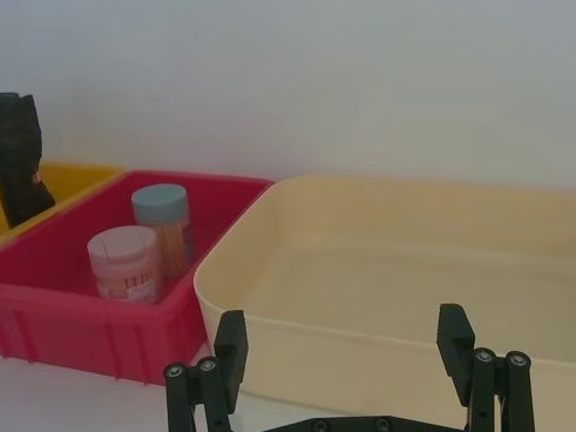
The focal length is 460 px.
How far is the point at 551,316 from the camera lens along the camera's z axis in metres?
0.387

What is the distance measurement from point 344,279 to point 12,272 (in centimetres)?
28.5

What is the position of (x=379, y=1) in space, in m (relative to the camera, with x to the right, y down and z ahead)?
(0.084, -0.197, 0.418)

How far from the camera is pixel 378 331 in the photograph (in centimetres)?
38.8

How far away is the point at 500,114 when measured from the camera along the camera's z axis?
0.421m

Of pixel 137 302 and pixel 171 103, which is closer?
pixel 137 302

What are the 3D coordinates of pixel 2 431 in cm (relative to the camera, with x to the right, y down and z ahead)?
(-19.1, 14.5, 32.2)

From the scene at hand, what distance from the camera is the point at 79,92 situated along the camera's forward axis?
586mm

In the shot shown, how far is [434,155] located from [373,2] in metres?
0.158

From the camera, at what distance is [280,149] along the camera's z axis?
52.4 centimetres

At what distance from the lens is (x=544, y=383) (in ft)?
0.812

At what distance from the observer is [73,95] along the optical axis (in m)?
0.590

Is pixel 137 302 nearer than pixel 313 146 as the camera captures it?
Yes

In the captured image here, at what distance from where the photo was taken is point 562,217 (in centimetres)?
42.3

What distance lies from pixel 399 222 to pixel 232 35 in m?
0.262

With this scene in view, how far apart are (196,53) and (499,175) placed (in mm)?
344

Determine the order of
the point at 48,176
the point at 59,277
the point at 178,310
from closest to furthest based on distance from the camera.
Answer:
1. the point at 178,310
2. the point at 59,277
3. the point at 48,176

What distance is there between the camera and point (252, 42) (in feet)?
1.579

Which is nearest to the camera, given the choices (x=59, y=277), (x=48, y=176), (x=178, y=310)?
(x=178, y=310)

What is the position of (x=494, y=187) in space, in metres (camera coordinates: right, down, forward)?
(0.204, -0.028, 0.441)

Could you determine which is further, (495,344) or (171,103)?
(171,103)

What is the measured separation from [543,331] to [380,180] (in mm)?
207

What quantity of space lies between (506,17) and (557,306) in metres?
0.261
